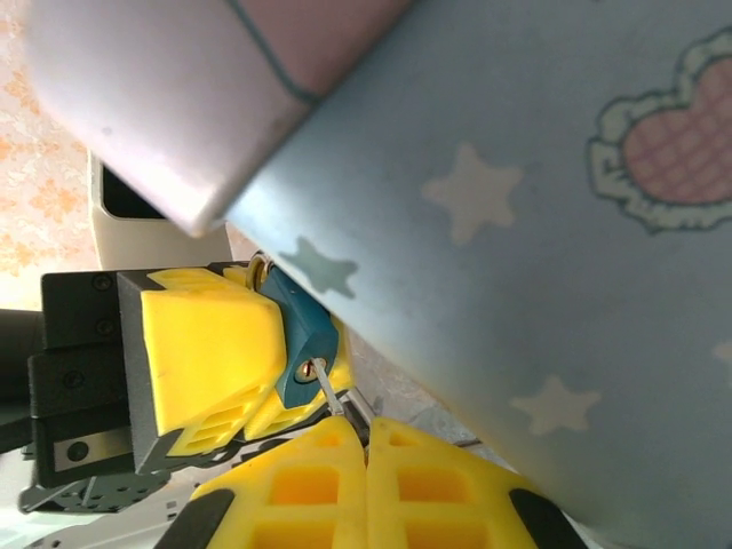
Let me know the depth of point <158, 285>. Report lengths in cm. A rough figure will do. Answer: 12
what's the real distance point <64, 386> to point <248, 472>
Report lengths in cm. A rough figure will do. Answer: 11
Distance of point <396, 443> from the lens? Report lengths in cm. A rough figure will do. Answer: 8
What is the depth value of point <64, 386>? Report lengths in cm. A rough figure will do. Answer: 14
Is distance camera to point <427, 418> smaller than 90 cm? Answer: Yes.
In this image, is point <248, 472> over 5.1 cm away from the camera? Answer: Yes.
